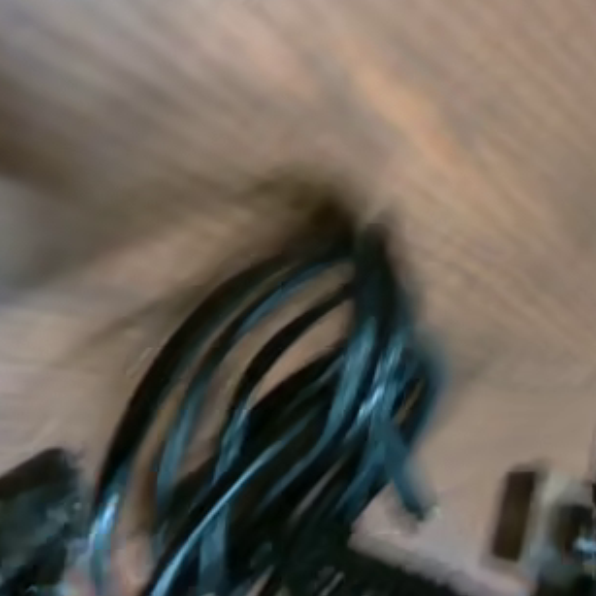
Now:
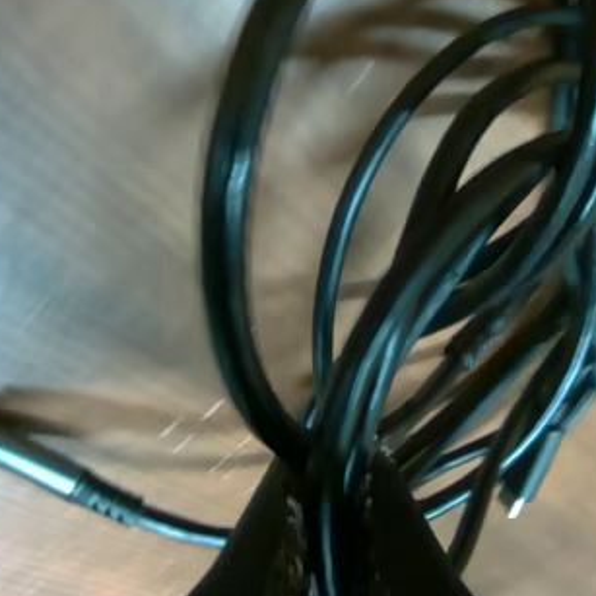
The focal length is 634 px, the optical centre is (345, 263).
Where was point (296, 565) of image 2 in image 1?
on the gripper
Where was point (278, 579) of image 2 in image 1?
on the gripper
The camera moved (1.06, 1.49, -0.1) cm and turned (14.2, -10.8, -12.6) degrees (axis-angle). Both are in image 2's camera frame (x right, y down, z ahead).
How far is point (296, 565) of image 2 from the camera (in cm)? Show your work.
Match in image 1: it moves with the camera, so can't triangulate
Estimated depth ≈ 7.4 cm
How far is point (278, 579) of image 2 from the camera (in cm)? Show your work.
Match in image 1: it moves with the camera, so can't triangulate
Estimated depth ≈ 6.2 cm
